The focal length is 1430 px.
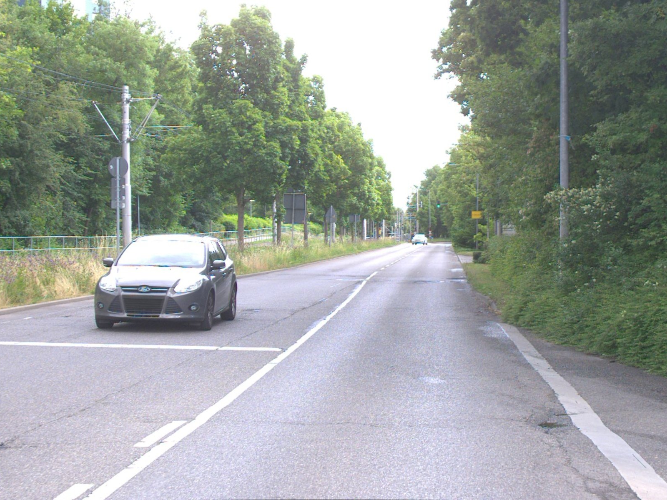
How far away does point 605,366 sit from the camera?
17.6m

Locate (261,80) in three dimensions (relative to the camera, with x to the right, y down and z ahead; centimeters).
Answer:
(-290, -682, 5764)

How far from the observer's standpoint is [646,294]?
18.5 meters

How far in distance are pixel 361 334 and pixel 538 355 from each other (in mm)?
4027

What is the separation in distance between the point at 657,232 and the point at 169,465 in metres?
12.4

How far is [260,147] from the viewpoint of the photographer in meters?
56.5

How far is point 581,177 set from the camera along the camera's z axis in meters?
24.9

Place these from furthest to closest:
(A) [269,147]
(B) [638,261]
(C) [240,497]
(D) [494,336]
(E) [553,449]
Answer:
(A) [269,147] > (D) [494,336] > (B) [638,261] > (E) [553,449] > (C) [240,497]

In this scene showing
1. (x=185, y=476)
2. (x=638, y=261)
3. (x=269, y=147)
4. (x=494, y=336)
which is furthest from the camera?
(x=269, y=147)

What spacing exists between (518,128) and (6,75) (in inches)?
1486

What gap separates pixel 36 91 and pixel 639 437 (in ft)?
218

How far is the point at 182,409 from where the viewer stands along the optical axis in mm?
12546

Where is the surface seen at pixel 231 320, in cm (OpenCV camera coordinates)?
(-175, 120, 2453)

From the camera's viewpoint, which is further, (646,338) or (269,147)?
(269,147)

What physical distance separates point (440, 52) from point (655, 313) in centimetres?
3602

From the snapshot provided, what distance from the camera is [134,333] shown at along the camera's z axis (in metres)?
21.8

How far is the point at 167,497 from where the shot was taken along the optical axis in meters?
8.29

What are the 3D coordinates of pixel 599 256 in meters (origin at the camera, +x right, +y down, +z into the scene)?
(3.94, 0.10, 21.22)

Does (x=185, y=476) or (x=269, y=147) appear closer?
(x=185, y=476)

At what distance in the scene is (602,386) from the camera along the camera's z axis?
15.3 meters

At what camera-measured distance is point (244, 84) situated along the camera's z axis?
5730 cm

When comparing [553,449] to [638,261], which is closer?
[553,449]

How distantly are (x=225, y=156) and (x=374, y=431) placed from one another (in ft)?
151
